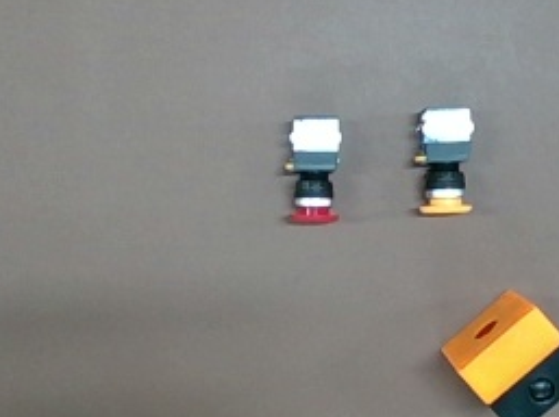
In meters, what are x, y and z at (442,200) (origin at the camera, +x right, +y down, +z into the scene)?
(0.119, -0.004, 0.625)

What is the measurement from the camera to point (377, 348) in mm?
662

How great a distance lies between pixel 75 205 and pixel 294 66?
7.86 inches

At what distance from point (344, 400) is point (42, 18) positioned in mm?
376

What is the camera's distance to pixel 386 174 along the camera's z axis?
65.2 cm

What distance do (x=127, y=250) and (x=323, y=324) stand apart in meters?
0.16

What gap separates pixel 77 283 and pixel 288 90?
223 mm

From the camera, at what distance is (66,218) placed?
65.6 cm

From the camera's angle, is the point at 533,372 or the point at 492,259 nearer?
the point at 533,372

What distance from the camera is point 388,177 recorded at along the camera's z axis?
0.65 m

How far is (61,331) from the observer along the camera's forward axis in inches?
26.09

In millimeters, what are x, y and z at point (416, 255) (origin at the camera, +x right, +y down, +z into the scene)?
(106, 38, 656)

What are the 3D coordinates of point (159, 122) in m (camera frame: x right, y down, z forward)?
(-0.092, -0.064, 0.650)

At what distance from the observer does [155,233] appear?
0.66 m

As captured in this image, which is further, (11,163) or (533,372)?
(11,163)

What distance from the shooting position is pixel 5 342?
26.12 inches

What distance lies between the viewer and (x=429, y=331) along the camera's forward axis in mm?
660

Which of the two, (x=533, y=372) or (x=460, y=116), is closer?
(x=533, y=372)

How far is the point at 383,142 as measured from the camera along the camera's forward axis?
25.59 inches

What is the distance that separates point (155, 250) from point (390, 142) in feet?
0.65

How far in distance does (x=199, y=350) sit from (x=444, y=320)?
196mm
